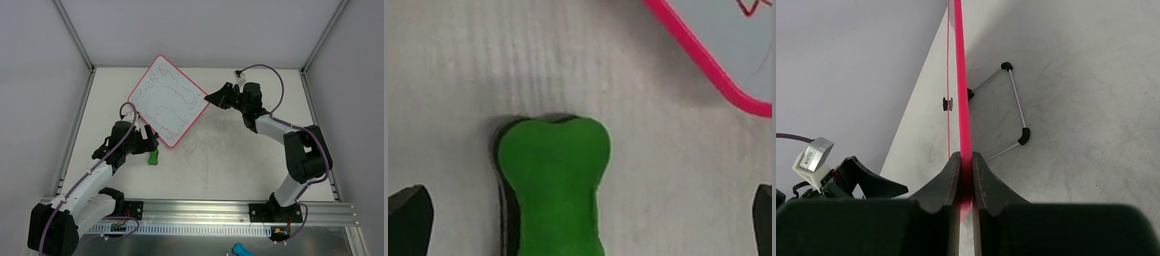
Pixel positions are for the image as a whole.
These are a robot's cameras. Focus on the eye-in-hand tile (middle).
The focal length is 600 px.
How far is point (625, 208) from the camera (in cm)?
23.1
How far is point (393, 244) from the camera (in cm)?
12.4
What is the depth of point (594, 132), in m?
0.20
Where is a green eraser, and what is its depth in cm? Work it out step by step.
Location: (553, 220)
Edge pixels: (502, 222), (598, 219)
Apparent size = √((598 - 502)² + (222 - 219)²) = 96 px
True size ≈ 3.4 cm
Distance from the camera = focal length · true size / apparent size = 600 · 3.4 / 96 = 21.2 cm
